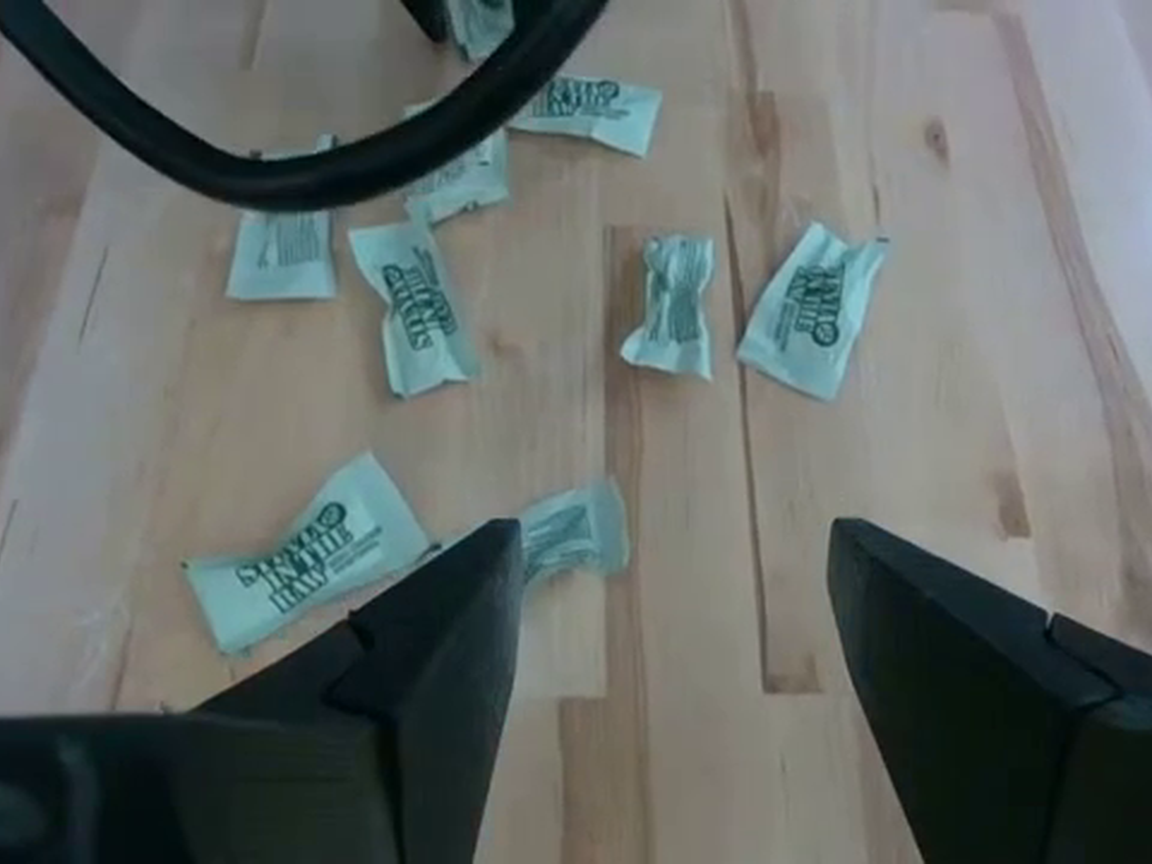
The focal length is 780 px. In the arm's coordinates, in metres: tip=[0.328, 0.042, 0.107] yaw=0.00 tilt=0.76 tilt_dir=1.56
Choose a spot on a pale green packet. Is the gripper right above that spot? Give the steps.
Pale green packet: pixel (601, 109)
Where the gripper would land: (656, 661)
Offset right in the picture ~ -0.017 m
Offset up in the picture ~ 0.192 m
Picture right, in the arm's axes = (cos(yaw), sin(yaw)) = (cos(0.00), sin(0.00)) = (1.000, 0.000)
Picture up, in the arm's axes = (-sin(yaw), cos(yaw)) = (0.000, 1.000)
Move = offset right * picture right + offset up * picture up = -0.017 * (1.000, 0.000) + 0.192 * (0.000, 1.000) = (-0.017, 0.192) m
Goal = tip + move = (0.328, 0.042) + (-0.017, 0.192) = (0.311, 0.234) m
Length of the move = sqrt((-0.017)**2 + 0.192**2) = 0.193 m
Lined up (within 0.02 m)? 0.193 >= 0.02, so no
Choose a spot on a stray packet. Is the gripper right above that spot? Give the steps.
Stray packet: pixel (354, 536)
Where the gripper would land: (656, 661)
Offset right in the picture ~ -0.087 m
Offset up in the picture ~ 0.034 m
Picture right, in the arm's axes = (cos(yaw), sin(yaw)) = (cos(0.00), sin(0.00)) = (1.000, 0.000)
Picture up, in the arm's axes = (-sin(yaw), cos(yaw)) = (0.000, 1.000)
Move = offset right * picture right + offset up * picture up = -0.087 * (1.000, 0.000) + 0.034 * (0.000, 1.000) = (-0.087, 0.034) m
Goal = tip + move = (0.328, 0.042) + (-0.087, 0.034) = (0.241, 0.076) m
Length of the move = sqrt((-0.087)**2 + 0.034**2) = 0.093 m
Lined up (within 0.02 m)? 0.093 >= 0.02, so no
